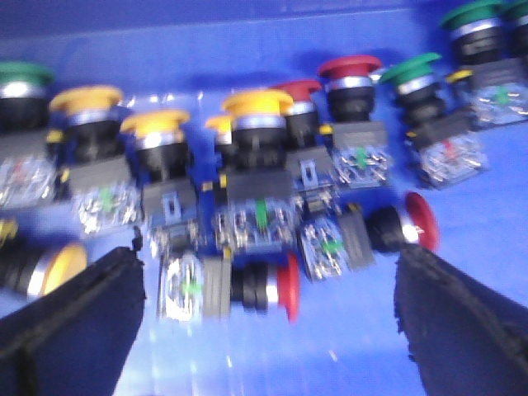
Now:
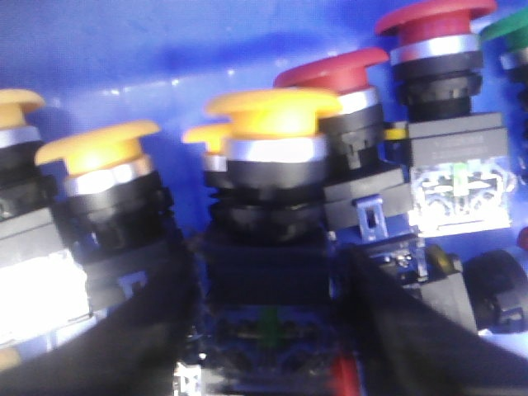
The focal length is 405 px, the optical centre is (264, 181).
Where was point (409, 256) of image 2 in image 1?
[330, 200]
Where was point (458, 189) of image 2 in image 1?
[360, 164]
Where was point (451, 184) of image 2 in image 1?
[356, 161]
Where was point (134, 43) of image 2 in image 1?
[175, 71]
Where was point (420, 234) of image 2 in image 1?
[337, 188]
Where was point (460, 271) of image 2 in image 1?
[361, 213]
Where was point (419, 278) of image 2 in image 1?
[336, 213]
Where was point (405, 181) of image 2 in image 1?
[329, 155]
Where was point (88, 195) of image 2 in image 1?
[147, 149]
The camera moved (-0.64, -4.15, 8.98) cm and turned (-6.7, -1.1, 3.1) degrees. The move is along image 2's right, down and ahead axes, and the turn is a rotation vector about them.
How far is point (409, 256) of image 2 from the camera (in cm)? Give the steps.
Same point in image 1: (330, 200)
Lens distortion: small
Corrected for the turn = (330, 200) rotated by (6.7, 1.1, -3.1) degrees = (338, 149)
Disparity in y = 149 - 256 = -107 px
Pixels from centre = 149 - 181 = -32 px
Depth = (focal length * move down - pixels from centre * move ahead) / disparity = (405 * (-4.15) - (-32) * 8.98) / (-107) = (-1680.75 - (-287.36)) / (-107) = -1393.39 / (-107) = 13.0 cm
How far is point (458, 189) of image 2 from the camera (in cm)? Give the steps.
Same point in image 1: (360, 164)
Lens distortion: small
Corrected for the turn = (360, 164) rotated by (6.7, 1.1, -3.1) degrees = (367, 110)
Disparity in x = 367 - 458 = -91 px
Pixels from centre = 367 - 264 = 103 px
Depth = (focal length * move right - pixels from centre * move ahead) / disparity = (405 * (-0.64) - 103 * 8.98) / (-91) = (-259.2 - 924.94) / (-91) = -1184.14 / (-91) = 13.0 cm
